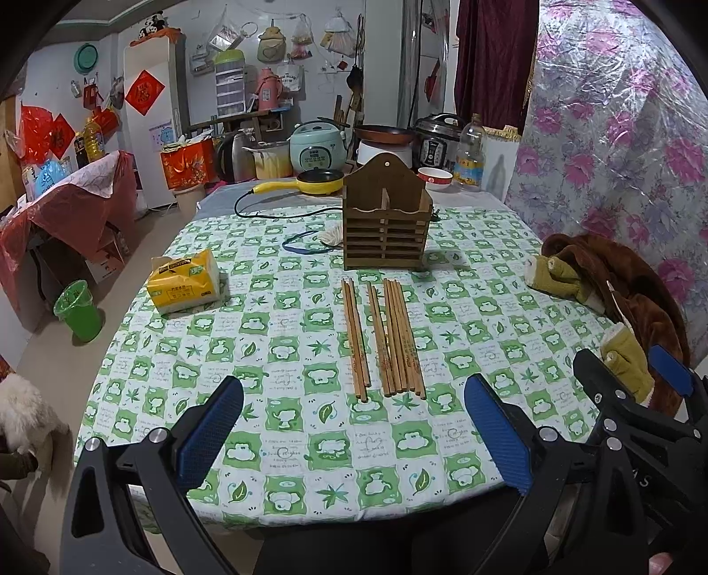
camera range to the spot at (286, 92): 1713 mm.
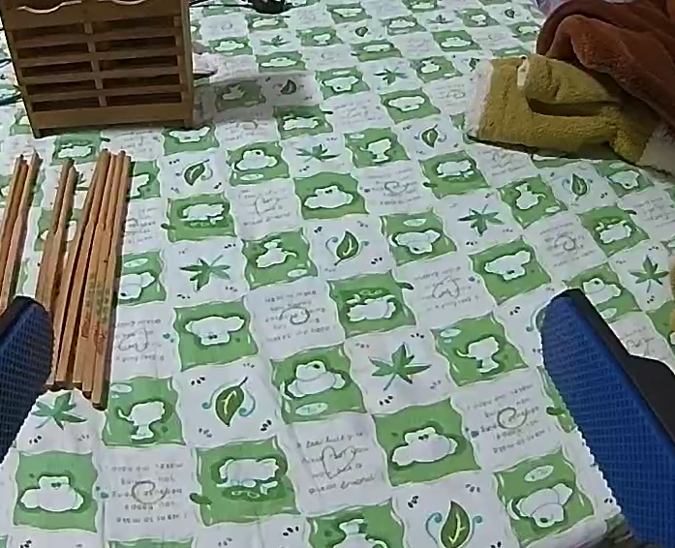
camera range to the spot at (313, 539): 259 mm.
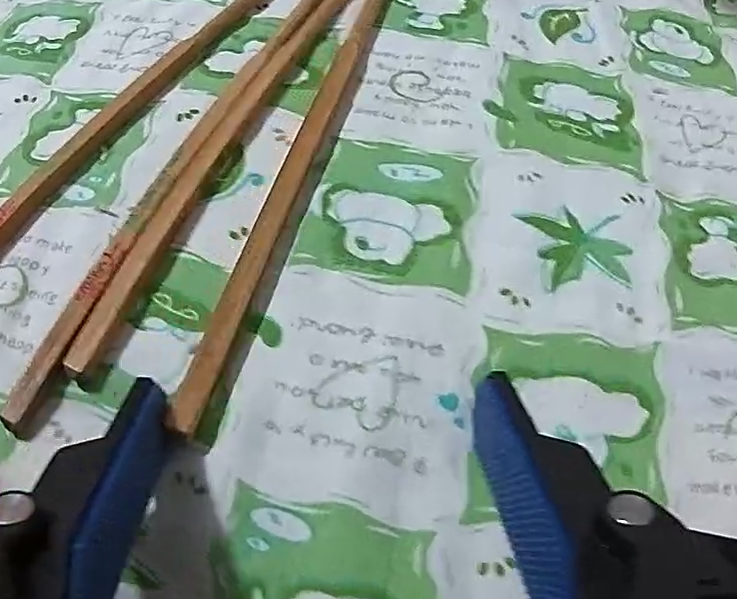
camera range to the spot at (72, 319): 127 mm.
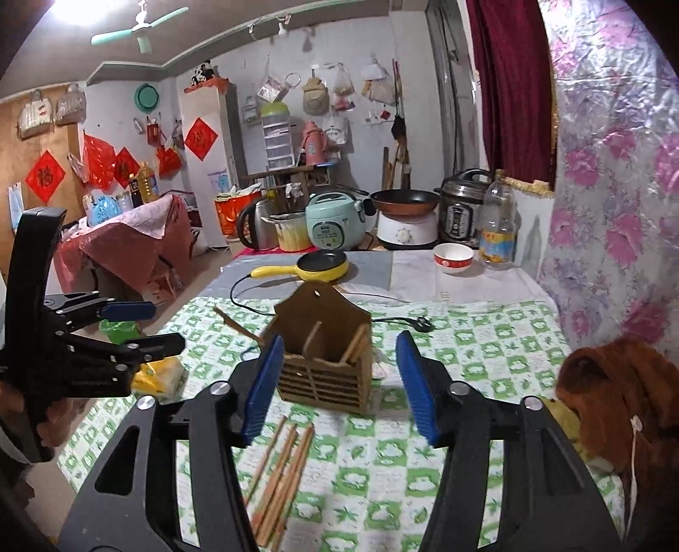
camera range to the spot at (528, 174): 636 mm.
